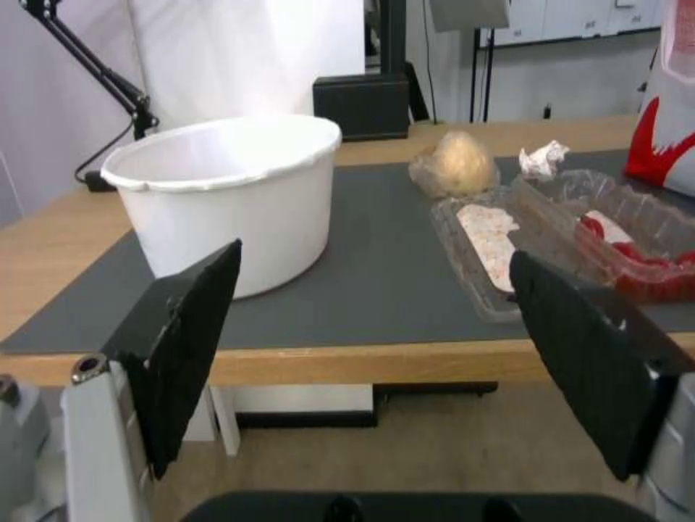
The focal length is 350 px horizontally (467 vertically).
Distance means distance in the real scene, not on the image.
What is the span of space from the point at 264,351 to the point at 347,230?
0.593 ft

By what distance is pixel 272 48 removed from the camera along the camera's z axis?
0.84 meters

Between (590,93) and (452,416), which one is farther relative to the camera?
(590,93)

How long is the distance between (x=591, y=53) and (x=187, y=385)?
3.92 m

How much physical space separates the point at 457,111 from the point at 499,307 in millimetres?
3207

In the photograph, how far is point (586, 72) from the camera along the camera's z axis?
3093 millimetres

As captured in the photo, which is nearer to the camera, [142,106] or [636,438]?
[636,438]

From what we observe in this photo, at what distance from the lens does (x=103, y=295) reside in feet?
1.12

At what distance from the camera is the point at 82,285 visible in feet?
1.18

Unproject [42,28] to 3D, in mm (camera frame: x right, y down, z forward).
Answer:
(-739, -421, 846)

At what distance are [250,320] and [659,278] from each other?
1.074ft

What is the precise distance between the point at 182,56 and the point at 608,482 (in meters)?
1.48

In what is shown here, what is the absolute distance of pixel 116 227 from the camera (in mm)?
482

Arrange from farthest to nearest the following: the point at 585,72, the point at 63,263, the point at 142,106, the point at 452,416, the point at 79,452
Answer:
the point at 585,72 → the point at 452,416 → the point at 142,106 → the point at 63,263 → the point at 79,452

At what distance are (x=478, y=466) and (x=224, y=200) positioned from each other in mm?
1096

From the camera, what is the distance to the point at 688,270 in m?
0.26

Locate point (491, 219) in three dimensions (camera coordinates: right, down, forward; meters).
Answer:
(0.159, -0.033, 0.380)

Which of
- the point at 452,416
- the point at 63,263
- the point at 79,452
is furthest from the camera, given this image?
the point at 452,416

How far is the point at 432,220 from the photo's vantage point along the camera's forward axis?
42.5cm

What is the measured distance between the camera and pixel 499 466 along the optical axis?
1087mm

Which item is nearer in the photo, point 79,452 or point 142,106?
point 79,452

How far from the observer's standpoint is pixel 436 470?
3.582ft

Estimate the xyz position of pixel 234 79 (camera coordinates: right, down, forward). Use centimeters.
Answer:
(-27.8, -33.9, 87.6)
